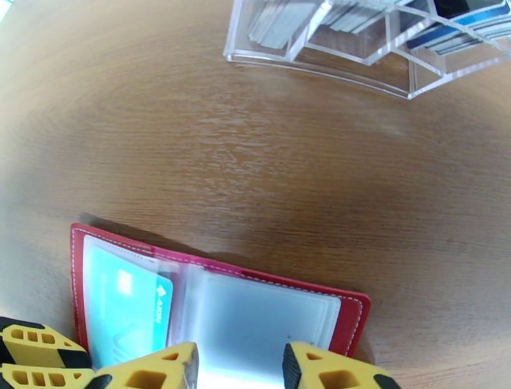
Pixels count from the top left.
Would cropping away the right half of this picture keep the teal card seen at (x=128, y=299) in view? yes
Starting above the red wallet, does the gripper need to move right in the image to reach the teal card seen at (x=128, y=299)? no
